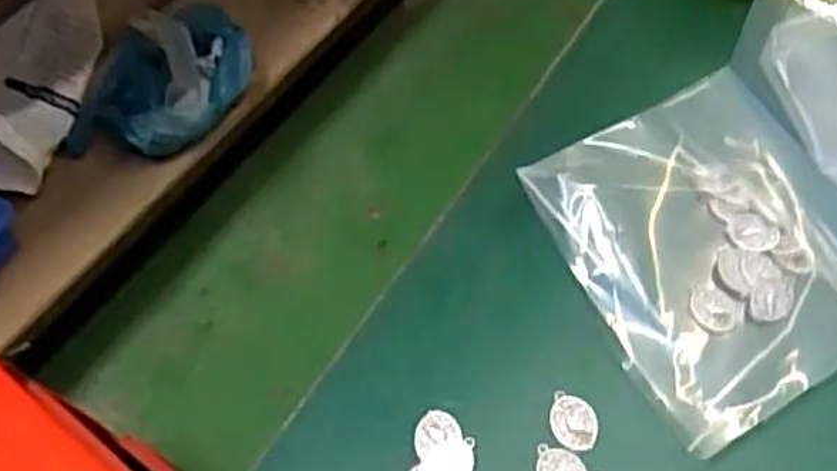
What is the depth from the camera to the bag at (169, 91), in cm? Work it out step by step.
Opposite edges: (62, 151), (246, 34)
True size across the view: about 29.3 cm
Size in pixels = sqrt((246 - 62)^2 + (151 - 34)^2) = 218 px
Focal length: about 920 px
Depth = focal length * true size / size in pixels = 920 * 29.3 / 218 = 123.7 cm
